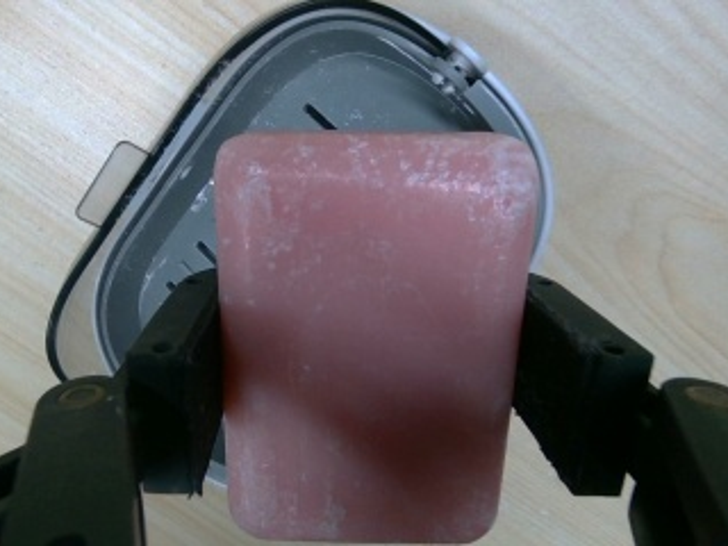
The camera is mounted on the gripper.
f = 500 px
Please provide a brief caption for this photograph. Gripper holding a pink bar
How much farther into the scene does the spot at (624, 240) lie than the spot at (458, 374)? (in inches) ~3.8 in.
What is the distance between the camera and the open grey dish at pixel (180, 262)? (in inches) ~5.6 in.
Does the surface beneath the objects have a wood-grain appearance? Yes, the surface has a light wood-grain appearance.
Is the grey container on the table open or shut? Open
